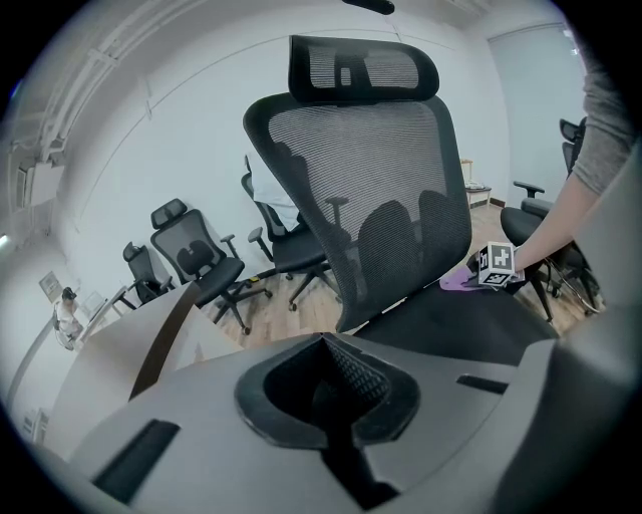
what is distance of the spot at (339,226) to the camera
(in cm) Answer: About 27.3 centimetres
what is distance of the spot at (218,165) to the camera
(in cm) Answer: About 100.6 centimetres
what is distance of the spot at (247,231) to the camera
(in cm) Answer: About 133.8 centimetres
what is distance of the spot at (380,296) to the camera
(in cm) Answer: About 34.2 centimetres
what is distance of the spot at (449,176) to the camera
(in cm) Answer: About 28.1 centimetres
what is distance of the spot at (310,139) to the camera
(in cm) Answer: About 22.6 centimetres
